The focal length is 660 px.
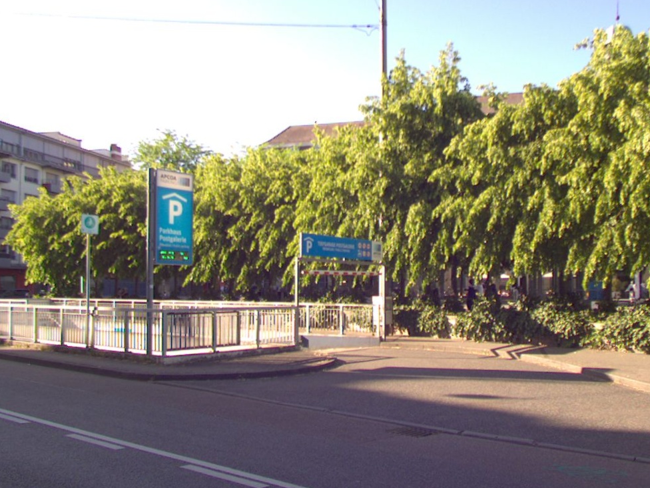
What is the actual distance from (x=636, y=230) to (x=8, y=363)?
47.4ft

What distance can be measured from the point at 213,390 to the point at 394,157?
37.8 ft

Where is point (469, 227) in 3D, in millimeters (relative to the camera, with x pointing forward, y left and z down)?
(17255, -3759, -407)

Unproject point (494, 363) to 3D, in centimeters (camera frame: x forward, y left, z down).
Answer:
(1388, -357, 244)

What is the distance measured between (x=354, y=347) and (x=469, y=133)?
6856 mm

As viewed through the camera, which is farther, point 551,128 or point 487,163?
point 487,163

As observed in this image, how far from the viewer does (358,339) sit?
1979 centimetres

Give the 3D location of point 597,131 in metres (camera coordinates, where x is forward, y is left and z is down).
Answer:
(15.22, -6.16, -2.48)

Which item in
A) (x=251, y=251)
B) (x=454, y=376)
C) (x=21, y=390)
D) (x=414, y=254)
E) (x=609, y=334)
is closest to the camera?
(x=21, y=390)

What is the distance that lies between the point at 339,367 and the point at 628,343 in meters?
6.65

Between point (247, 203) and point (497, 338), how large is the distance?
12.9 meters

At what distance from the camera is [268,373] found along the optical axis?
1216 centimetres

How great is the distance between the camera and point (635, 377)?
11.0 m

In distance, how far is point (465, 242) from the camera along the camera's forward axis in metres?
17.3

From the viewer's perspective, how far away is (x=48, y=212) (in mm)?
35054

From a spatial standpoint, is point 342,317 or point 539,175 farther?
point 342,317

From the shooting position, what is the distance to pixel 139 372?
41.0 ft

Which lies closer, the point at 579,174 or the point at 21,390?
the point at 21,390

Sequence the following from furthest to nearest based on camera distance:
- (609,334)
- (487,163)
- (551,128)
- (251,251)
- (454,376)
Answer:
(251,251) → (487,163) → (551,128) → (609,334) → (454,376)

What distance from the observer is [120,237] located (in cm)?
3264

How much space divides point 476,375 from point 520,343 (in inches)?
232

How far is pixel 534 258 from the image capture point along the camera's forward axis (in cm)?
1643

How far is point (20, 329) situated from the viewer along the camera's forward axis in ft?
56.6
